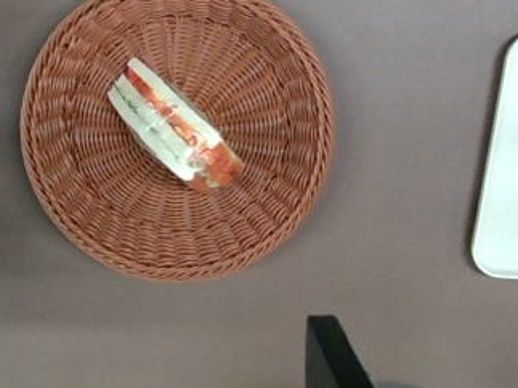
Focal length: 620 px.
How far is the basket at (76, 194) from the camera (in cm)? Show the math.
Physical size ≈ 29.3 cm
Edges: (20, 127), (334, 127)
Size in the image = 334 − 20 = 314 px
Depth = focal length × physical size ÷ size in the image = 620 × 29.3 ÷ 314 = 57.9 cm
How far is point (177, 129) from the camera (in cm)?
53.0
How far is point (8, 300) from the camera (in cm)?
66.9
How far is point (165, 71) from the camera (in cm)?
61.4
